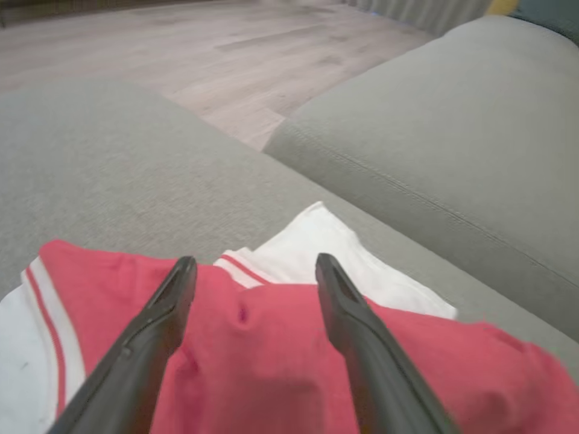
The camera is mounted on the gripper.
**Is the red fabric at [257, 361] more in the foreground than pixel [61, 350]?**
Yes.

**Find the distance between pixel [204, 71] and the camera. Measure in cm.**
137.0 centimeters.

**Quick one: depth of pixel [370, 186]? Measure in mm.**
421 millimeters.

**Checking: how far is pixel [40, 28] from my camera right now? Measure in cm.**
138.2 centimeters.

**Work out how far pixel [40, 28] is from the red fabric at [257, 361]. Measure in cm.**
205.0 centimeters.

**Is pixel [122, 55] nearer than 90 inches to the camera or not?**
Yes.

